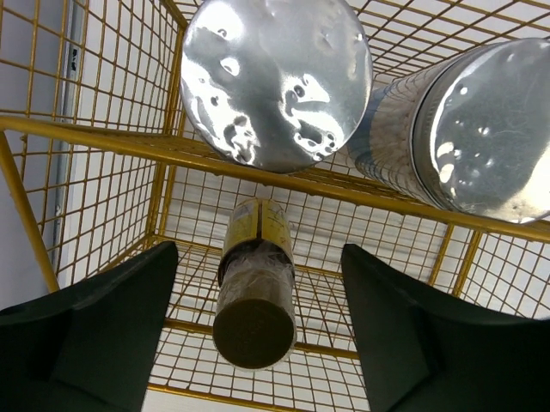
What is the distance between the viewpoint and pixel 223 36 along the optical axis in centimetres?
9.2

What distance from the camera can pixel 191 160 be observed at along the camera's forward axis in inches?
3.52

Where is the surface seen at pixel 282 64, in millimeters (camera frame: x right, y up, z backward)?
(3, 42, -95)

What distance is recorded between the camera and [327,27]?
9.3cm

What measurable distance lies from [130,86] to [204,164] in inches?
8.99

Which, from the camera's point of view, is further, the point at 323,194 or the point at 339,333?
the point at 339,333

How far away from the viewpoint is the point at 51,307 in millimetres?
77

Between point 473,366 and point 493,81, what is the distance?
8.6cm

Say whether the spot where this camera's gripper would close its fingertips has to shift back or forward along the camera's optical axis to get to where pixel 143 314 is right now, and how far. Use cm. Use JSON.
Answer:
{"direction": "back", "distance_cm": 3.9}

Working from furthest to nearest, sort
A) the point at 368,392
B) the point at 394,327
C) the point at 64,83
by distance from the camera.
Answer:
the point at 64,83 > the point at 368,392 > the point at 394,327

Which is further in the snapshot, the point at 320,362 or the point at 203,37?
the point at 320,362

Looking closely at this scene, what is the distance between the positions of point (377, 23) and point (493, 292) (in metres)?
0.264

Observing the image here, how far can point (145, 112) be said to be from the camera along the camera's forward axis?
0.280 meters

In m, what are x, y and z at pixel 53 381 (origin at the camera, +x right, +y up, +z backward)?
(-0.044, -0.035, -0.067)

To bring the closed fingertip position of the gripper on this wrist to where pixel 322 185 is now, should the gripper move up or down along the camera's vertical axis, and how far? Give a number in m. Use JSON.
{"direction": "up", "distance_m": 0.024}

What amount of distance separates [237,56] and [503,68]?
7.9 cm

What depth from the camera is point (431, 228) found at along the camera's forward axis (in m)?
0.302

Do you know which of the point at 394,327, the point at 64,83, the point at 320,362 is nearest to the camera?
the point at 394,327

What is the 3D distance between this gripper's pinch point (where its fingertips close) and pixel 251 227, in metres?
0.028

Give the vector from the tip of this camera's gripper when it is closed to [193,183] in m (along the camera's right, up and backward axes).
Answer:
(-0.062, 0.042, -0.141)

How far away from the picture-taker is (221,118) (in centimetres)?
9.7

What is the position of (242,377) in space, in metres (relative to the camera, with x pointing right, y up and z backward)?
(-0.029, -0.165, -0.332)

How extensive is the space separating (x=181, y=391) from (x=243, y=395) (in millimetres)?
164

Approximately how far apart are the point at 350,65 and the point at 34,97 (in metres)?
0.298

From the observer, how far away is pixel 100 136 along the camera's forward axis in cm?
8.9

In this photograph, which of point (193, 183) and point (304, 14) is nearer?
point (304, 14)

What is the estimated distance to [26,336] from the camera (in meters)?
0.059
